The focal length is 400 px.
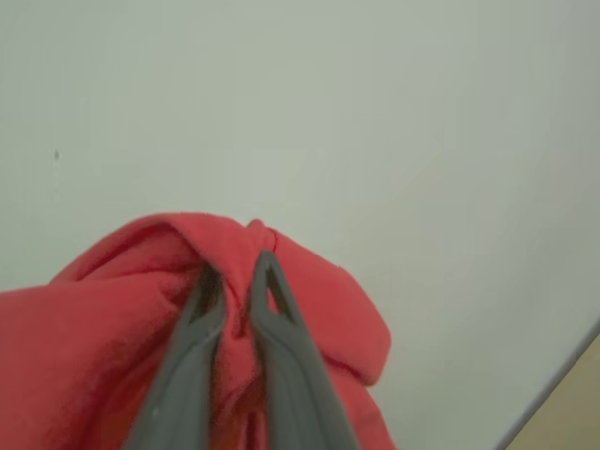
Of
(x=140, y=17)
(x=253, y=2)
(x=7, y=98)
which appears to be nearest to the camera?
(x=7, y=98)

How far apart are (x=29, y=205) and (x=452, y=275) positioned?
2.237 feet

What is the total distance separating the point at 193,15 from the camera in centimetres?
41.7

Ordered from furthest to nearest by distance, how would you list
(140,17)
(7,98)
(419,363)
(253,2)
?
(419,363)
(253,2)
(140,17)
(7,98)

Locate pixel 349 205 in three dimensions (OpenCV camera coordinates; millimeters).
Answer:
(71, -28, 618)

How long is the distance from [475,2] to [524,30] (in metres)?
0.107

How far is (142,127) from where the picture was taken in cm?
42.4

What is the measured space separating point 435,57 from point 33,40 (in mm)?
496

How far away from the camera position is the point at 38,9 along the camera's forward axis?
0.340m

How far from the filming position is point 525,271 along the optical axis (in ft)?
2.791

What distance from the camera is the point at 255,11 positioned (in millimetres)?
450

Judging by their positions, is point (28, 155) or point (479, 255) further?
point (479, 255)

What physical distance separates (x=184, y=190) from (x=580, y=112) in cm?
70.8

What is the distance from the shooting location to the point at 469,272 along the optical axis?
2.546 feet

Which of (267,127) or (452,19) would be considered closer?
(267,127)

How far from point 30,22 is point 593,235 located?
1.050 metres

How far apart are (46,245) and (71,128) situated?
132 millimetres

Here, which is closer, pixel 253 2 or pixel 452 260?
pixel 253 2

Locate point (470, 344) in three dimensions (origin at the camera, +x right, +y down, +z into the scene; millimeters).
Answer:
(352, 253, 877)

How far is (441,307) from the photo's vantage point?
0.789m

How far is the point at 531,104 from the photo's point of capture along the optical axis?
712 mm

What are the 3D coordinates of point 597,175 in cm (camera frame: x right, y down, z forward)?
(56.0, -9.2, 84.4)

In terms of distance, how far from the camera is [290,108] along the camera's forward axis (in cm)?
51.4
